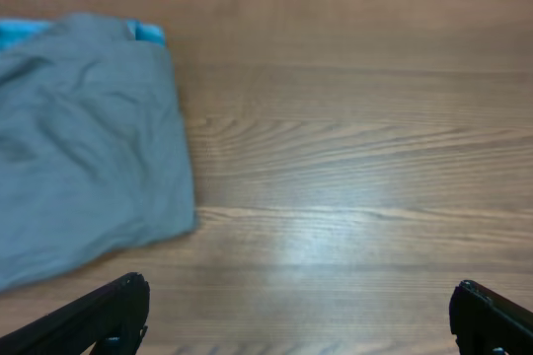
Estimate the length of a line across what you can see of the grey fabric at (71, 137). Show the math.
Actual span ~ 24.4 cm
Edges: (52, 26), (92, 257)
Apparent span = sqrt((92 - 52)**2 + (257 - 26)**2) = 234 px
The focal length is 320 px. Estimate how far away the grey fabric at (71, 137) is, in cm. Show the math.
Distance = focal length * actual span / apparent span = 320 * 24.4 / 234 = 33.4 cm
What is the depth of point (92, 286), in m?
0.372
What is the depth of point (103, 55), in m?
0.321
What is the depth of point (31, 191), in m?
0.299
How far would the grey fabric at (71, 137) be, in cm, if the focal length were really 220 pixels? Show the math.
Distance = focal length * actual span / apparent span = 220 * 24.4 / 234 = 22.9 cm
